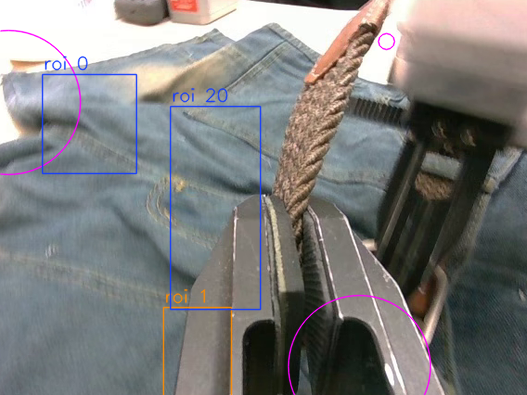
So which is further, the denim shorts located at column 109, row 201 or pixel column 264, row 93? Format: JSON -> {"result": "pixel column 264, row 93"}
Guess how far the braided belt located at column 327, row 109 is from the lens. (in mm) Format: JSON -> {"result_mm": 86}
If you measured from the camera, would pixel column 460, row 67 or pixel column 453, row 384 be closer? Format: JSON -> {"result": "pixel column 460, row 67"}
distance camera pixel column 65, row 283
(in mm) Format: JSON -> {"result_mm": 200}
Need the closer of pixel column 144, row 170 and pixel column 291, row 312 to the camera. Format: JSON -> {"result": "pixel column 291, row 312"}
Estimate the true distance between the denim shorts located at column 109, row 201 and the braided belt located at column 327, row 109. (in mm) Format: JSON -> {"result_mm": 201}
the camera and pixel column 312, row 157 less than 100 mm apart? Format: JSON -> {"result": true}
